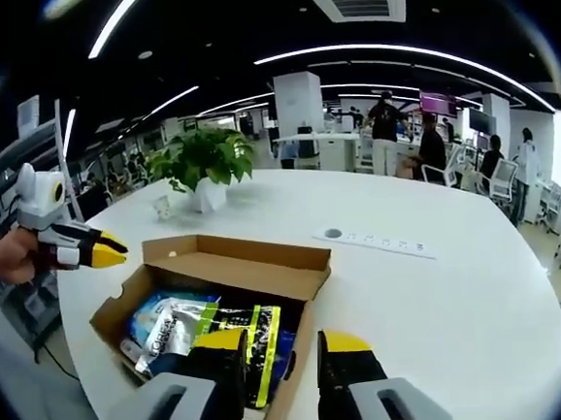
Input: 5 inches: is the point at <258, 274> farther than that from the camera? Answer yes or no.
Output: yes
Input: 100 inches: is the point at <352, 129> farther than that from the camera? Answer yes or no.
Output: yes
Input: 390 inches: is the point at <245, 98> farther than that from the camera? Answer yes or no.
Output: no
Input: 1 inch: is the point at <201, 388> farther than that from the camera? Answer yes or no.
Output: yes
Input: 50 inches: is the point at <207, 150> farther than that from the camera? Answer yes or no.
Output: no
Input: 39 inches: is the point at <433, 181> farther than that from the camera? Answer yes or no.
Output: yes
